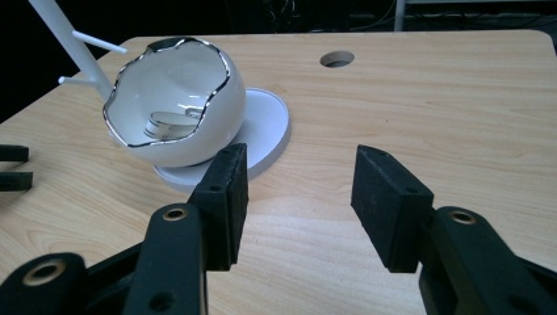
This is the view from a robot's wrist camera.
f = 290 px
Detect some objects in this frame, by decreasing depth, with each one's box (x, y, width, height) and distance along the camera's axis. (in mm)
1. white ceramic bowl: [102, 37, 144, 130], 328 mm
2. white mug tree: [29, 0, 261, 192], 318 mm

